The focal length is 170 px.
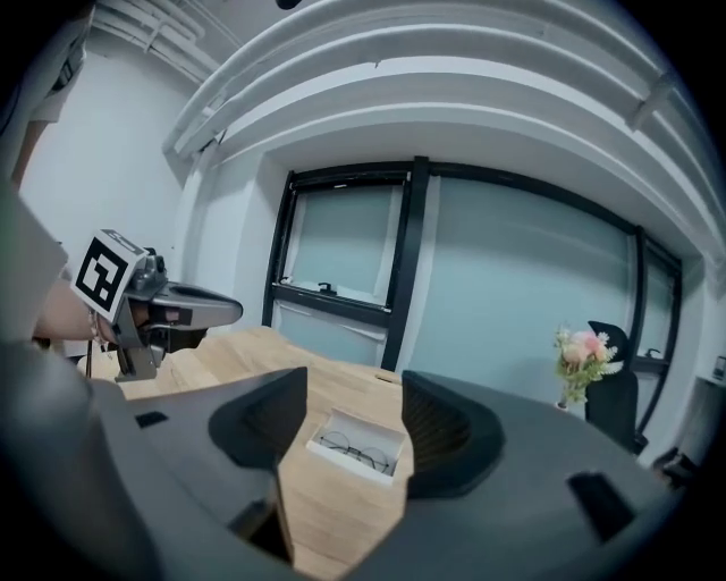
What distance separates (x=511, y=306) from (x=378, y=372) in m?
0.76

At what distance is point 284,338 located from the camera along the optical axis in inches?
28.95

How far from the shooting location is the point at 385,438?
283 mm

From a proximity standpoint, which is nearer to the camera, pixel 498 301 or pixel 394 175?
pixel 498 301

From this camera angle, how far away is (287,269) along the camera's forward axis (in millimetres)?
1190

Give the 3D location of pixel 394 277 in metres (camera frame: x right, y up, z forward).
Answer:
(0.193, 0.056, 0.869)

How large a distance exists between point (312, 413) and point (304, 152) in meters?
1.26

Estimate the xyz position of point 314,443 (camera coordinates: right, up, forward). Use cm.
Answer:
(-7.7, -28.6, 24.7)

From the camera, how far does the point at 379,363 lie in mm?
950

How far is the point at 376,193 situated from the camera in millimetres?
977

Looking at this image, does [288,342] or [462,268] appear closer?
[288,342]

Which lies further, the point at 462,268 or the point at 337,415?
the point at 462,268

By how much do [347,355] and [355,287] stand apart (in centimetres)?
42.7

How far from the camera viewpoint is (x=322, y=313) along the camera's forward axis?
3.535 feet

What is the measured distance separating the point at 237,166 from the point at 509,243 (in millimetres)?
1844

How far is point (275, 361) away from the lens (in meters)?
0.53

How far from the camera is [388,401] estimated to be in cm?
42.9

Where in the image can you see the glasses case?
[353,447]
